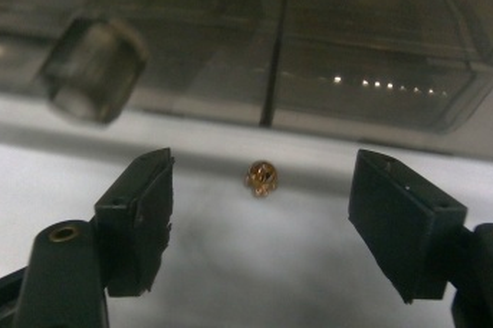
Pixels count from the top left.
- viewer distance to the small golden metal trinket near (x=260, y=179): 12.1 cm
- object width the small golden metal trinket near (x=260, y=179): 1.2 cm
